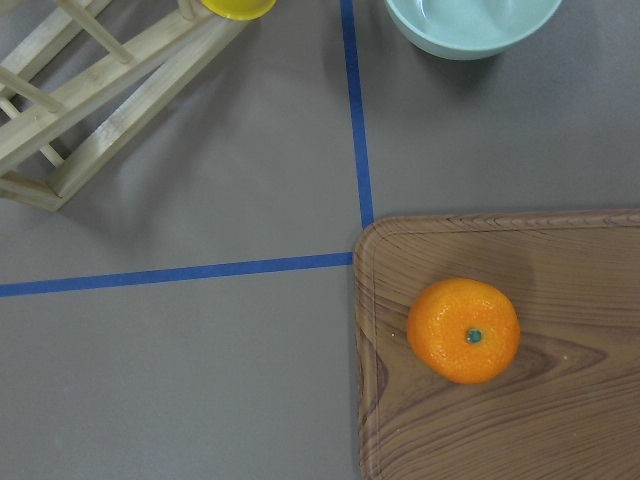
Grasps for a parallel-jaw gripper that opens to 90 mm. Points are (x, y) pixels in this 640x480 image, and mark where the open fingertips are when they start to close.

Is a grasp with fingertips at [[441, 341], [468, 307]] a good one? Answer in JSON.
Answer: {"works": false, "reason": "too_narrow"}

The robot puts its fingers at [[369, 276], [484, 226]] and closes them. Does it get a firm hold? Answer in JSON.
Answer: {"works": false, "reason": "misses"}

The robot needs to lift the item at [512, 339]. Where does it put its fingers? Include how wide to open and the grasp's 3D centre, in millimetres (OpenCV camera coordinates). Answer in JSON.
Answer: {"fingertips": [[434, 387], [481, 267]], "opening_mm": 90, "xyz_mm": [96, 59, 325]}

